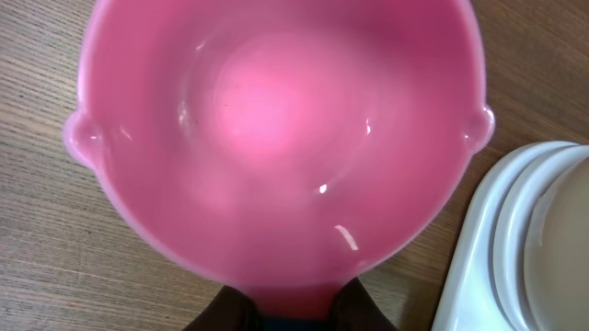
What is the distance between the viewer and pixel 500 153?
0.743 feet

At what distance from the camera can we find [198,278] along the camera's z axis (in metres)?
0.171

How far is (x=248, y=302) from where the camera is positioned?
0.236ft

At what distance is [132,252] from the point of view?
0.532ft

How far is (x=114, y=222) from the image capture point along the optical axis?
6.29 inches

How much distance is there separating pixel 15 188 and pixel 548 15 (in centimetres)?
38.0

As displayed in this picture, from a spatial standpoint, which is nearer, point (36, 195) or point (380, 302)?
point (36, 195)

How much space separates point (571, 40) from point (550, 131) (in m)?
0.079

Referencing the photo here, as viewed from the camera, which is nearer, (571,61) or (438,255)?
(438,255)

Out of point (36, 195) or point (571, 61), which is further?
point (571, 61)

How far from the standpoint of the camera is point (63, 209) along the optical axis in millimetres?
154

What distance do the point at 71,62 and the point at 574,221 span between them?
27.1 centimetres

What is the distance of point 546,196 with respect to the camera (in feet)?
0.570

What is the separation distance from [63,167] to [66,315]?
3.05 inches

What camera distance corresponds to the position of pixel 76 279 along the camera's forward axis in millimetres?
155

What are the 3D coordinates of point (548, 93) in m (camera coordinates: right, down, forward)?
(0.205, -0.059, 0.239)

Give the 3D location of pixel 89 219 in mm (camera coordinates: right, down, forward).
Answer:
(-109, 28, 157)
